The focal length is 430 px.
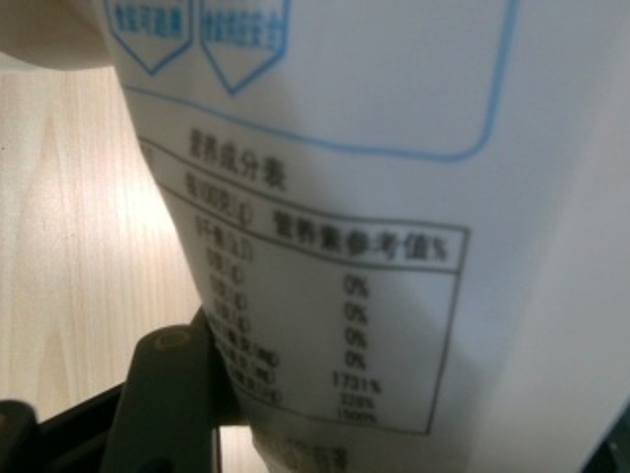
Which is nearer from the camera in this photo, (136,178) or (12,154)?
(12,154)

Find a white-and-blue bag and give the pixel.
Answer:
[386,215]

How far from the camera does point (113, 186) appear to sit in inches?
7.78

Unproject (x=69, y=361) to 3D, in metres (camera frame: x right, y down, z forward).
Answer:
(-0.099, 0.050, 0.174)

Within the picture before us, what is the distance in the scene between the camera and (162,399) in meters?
0.07

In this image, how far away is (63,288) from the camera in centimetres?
17.1

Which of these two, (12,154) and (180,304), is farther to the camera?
(180,304)

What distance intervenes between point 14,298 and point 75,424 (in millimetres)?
97

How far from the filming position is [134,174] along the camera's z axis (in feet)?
0.70

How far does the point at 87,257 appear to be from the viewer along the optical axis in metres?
0.18

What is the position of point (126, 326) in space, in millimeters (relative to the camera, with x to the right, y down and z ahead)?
(-92, 44, 211)

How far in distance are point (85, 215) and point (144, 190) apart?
4.3 cm

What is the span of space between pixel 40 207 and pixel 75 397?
78mm

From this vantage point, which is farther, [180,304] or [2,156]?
[180,304]

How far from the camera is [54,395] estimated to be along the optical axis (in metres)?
0.17

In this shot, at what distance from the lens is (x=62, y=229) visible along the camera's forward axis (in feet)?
0.56

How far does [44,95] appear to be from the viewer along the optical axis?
0.16 meters

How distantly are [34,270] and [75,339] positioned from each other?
0.04m
